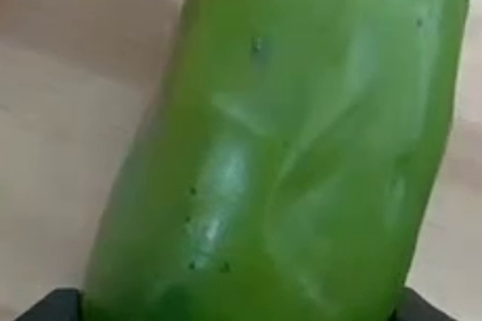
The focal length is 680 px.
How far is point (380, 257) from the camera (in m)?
0.091
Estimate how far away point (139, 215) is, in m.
0.093
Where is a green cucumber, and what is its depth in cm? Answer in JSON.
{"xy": [258, 227], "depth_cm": 8.6}
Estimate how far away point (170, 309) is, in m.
0.090
